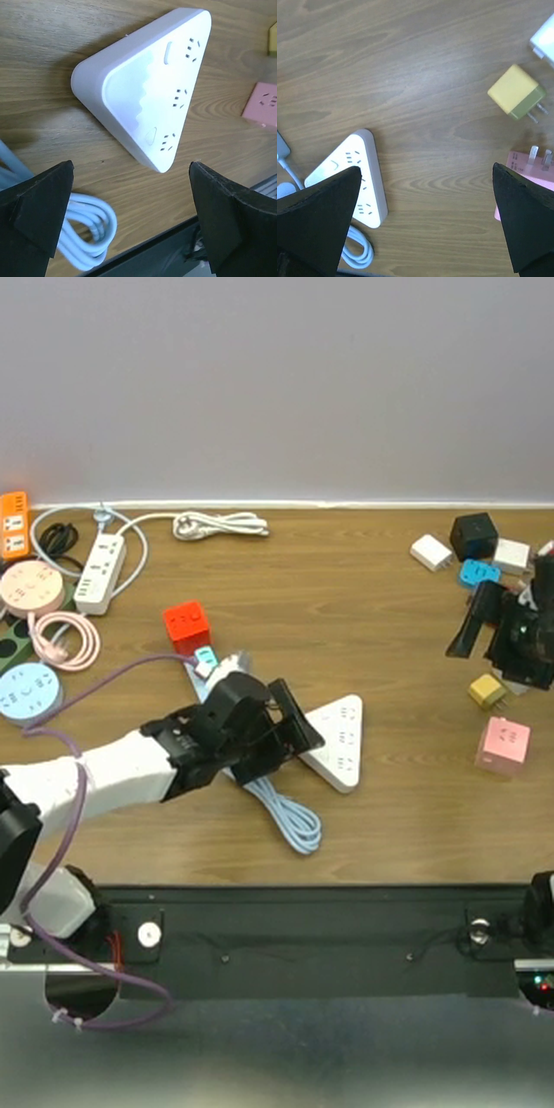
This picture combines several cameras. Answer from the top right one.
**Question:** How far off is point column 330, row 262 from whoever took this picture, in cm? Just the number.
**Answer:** 10.8

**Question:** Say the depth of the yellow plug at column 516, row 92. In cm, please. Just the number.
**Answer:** 21.7

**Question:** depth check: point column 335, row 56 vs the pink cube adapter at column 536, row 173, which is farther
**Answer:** point column 335, row 56

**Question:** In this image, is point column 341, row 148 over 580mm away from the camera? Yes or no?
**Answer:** No.

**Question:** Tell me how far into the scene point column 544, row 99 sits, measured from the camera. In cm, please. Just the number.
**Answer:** 23.1

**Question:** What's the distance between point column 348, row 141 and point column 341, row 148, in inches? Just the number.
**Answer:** 0.6

